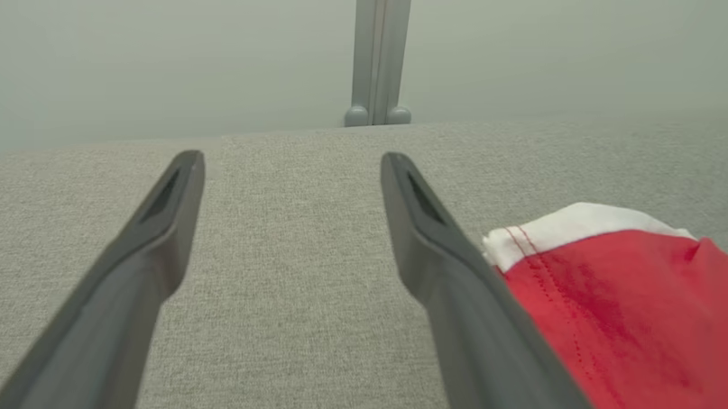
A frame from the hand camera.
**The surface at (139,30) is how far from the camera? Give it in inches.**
22.4 inches

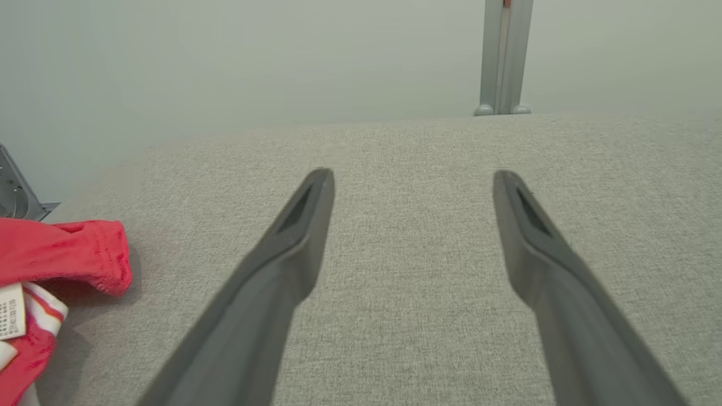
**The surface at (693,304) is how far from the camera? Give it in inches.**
8.4 inches

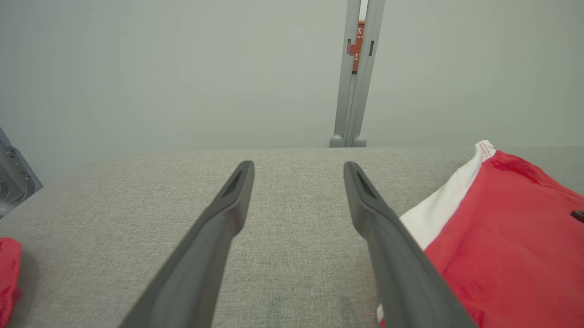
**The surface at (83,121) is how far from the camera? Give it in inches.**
23.8 inches

